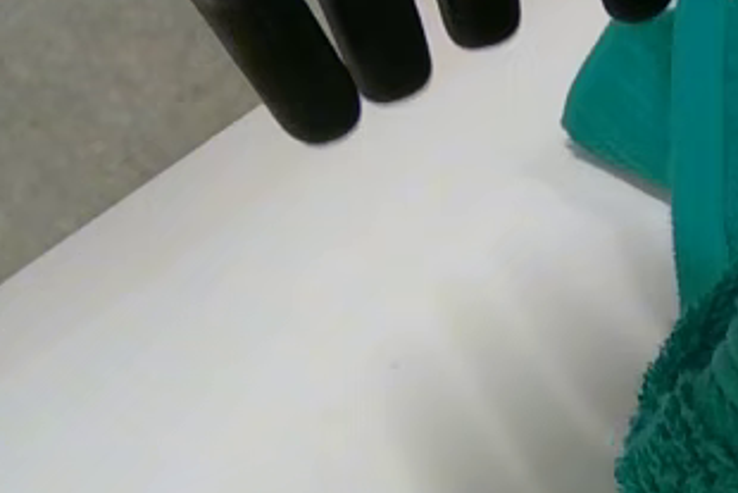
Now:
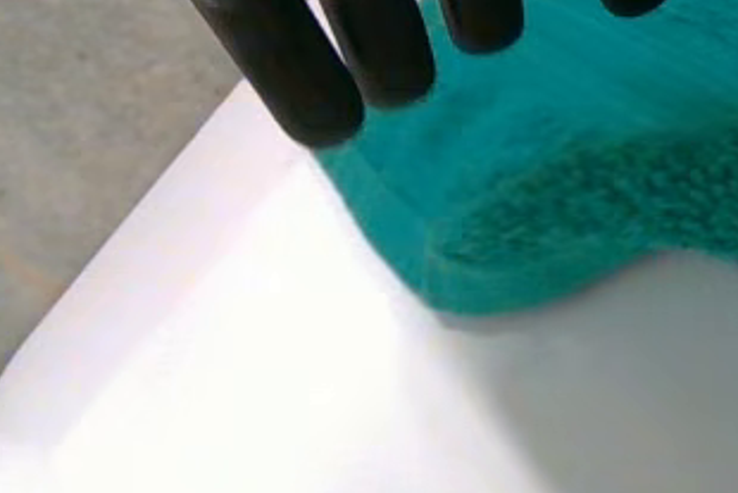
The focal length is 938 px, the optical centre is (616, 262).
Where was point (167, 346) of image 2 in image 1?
[3, 398]
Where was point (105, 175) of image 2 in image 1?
[27, 221]
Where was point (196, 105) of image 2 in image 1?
[121, 181]
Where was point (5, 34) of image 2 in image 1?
out of view
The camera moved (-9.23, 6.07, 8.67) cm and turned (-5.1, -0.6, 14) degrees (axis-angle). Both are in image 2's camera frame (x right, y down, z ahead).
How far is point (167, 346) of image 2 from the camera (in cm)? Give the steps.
Same point in image 1: (3, 398)
Lens distortion: too large to triangulate
Depth by eye ≈ 36.5 cm
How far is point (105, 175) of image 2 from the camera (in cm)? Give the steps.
Same point in image 1: (27, 221)
Lens distortion: small
Corrected for the turn = (27, 221) rotated by (5.1, 0.6, -14) degrees = (37, 281)
Disparity in y = 281 - 175 = 106 px
Pixels from centre = 281 - 262 = 19 px
Depth = (focal length × move down - pixels from centre × move ahead) / disparity = (938 × 6.07 - 19 × 8.67) / 106 = (5693.66 - 164.73) / 106 = 5528.93 / 106 = 52.2 cm
